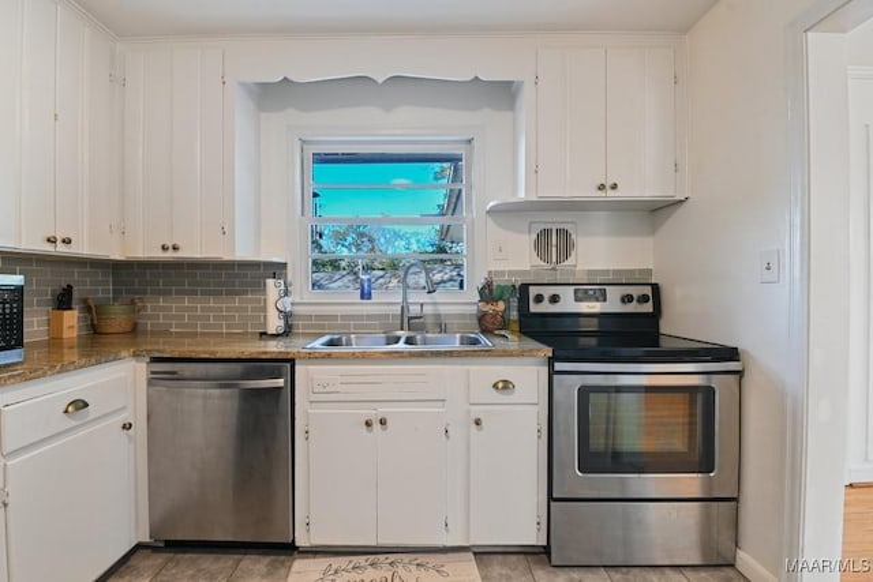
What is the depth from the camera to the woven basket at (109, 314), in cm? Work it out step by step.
Edge pixels: (87, 309), (139, 309)
Real size across the view ~ 26.6 cm
Size in the image = 139 - 87 = 52 px
Focal length ~ 470 px
Depth = focal length * real size / size in the image = 470 * 26.6 / 52 = 240.4 cm
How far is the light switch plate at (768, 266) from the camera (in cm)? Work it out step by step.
Edge pixels: (770, 248), (770, 283)
Real size across the view ~ 12.5 cm
Size in the image = 283 - 248 = 35 px
Depth = focal length * real size / size in the image = 470 * 12.5 / 35 = 167.9 cm
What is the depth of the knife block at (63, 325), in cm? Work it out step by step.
Edge pixels: (63, 309), (63, 339)
Real size across the view ~ 14.1 cm
Size in the image = 339 - 309 = 30 px
Depth = focal length * real size / size in the image = 470 * 14.1 / 30 = 220.9 cm
